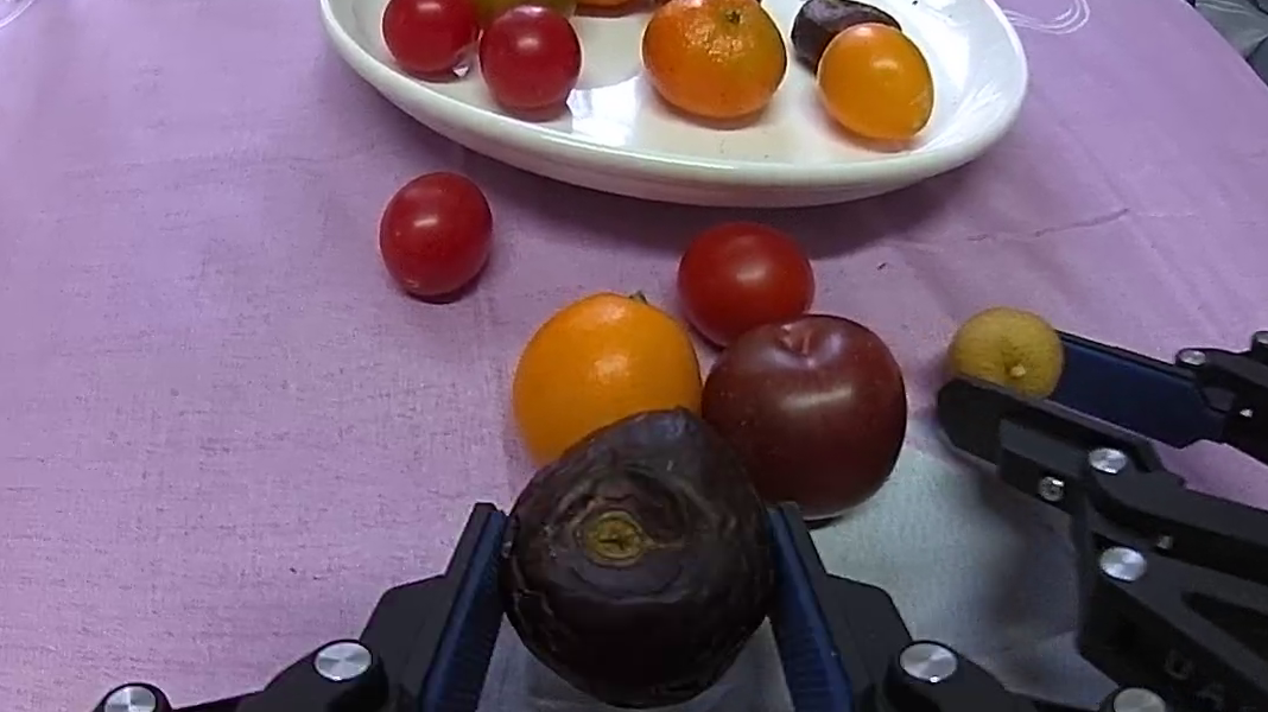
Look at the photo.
- Before I do anything, I need to know how wide the red tomato @ (436, 229) is. Tell me briefly.
- roughly 2.6cm
- Tell me which of the dark brown fruit @ (640, 561) and the red tomato @ (436, 229) is more distant from the lens. Answer in a sentence.
- The red tomato, it's more distant.
- Between the dark brown fruit @ (640, 561) and the purple cloth @ (65, 385), how far is it? Tell me briefly.
- roughly 15.8cm
- Does the dark brown fruit @ (640, 561) measure less than 2cm from side to side? Return a boolean.
- False
- Find the distance between the purple cloth and the camera. Answer in a sentence.
- The purple cloth sits about 14.9cm away.
